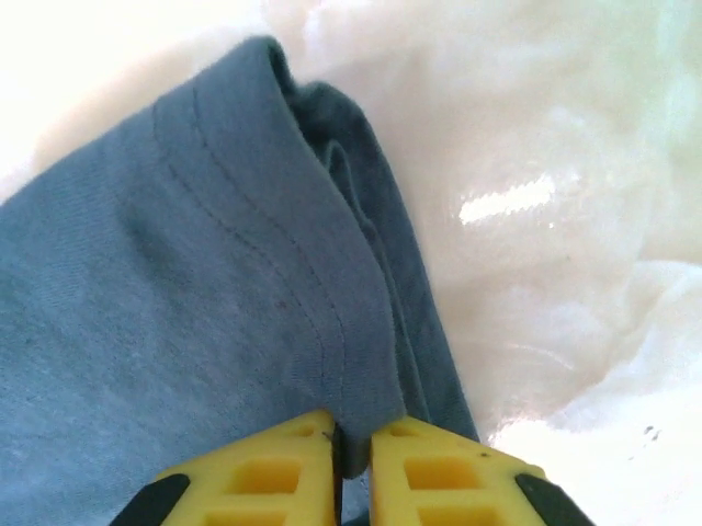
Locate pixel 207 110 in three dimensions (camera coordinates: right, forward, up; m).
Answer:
(-0.029, 0.087, 0.032)

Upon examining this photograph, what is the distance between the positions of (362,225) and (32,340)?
0.273 feet

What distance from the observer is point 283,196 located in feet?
0.289

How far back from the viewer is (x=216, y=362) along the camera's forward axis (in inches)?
3.90

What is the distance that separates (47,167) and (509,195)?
0.100m

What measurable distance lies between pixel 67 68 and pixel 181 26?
0.027 metres

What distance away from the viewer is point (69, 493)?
111 mm

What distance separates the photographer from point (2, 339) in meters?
0.102

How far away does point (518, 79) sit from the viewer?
8.3 cm

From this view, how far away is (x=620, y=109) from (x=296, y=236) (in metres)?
0.068

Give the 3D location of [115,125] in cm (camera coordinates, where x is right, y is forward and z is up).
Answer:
(-5.0, 9.1, 3.0)

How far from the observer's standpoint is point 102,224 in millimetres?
92

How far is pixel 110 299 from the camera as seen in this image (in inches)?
3.83

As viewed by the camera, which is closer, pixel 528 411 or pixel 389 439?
pixel 389 439

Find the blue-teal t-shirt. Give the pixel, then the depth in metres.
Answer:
[241,296], 0.095 metres

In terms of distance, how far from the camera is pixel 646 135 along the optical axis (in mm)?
83

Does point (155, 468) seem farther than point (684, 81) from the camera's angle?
Yes
